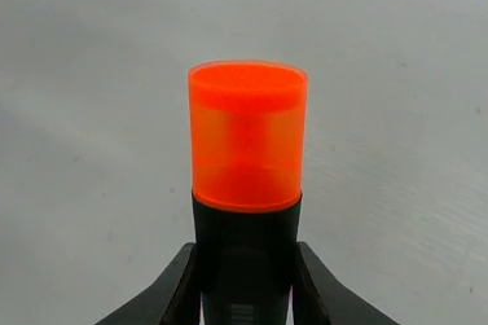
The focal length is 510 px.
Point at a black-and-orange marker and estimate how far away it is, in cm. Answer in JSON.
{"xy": [246, 101], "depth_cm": 11.0}
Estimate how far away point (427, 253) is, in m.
0.304
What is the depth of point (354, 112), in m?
0.334
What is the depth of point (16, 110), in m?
0.414
